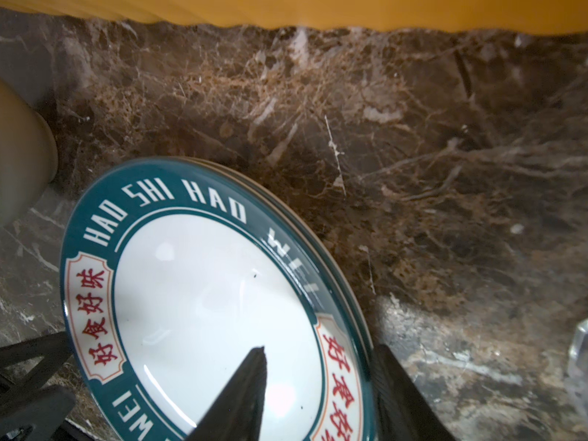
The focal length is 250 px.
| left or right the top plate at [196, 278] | Left |
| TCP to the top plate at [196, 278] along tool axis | 5.0 cm |
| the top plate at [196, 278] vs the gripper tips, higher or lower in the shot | Higher |
